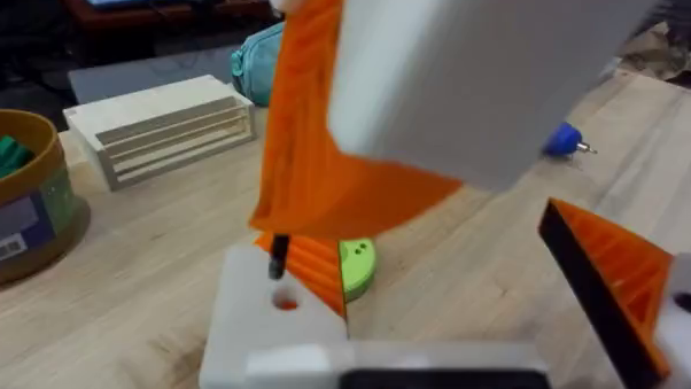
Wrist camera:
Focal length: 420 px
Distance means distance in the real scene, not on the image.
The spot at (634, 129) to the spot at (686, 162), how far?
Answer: 3.6 inches
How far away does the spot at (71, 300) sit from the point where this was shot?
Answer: 13.3 inches
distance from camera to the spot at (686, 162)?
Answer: 22.4 inches
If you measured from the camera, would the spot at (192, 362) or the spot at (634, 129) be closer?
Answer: the spot at (192, 362)
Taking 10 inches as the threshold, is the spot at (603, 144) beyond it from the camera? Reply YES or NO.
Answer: YES
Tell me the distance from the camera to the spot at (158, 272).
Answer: 14.4 inches
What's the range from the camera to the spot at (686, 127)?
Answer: 25.6 inches
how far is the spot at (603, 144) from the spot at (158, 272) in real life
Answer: 23.5 inches
